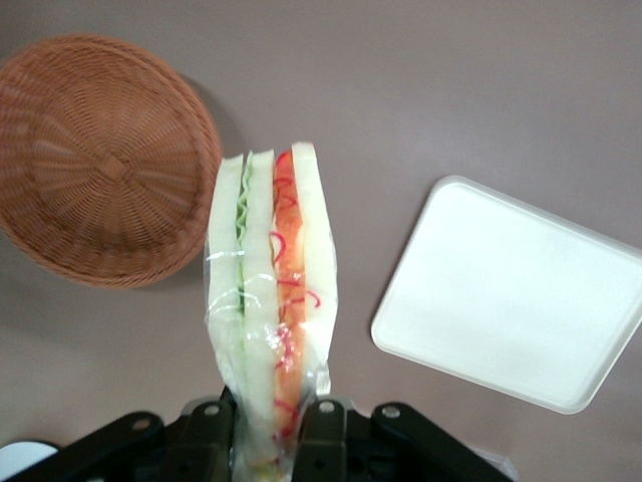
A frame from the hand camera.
Q1. The surface at (196, 445) is how far from the camera in m? Leave out the unit.
A1. 0.092

Q2. The surface at (153, 105) is how far from the camera in m? Leave out the unit.
A2. 0.475

Q3. The surface at (301, 132) is how far from the camera in m? Leave out the unit.
A3. 0.508

Q4. The surface at (583, 278) is how far from the camera in m? Leave out the unit.
A4. 0.569

Q5. The surface at (39, 332) is how far from the camera in m? Leave out the unit.
A5. 0.553

Q6. The surface at (567, 53) is how far from the camera in m? Leave out the unit.
A6. 0.499

Q7. How far is the surface at (371, 197) from me, looking through this camera in m? Leave out the unit.
A7. 0.532

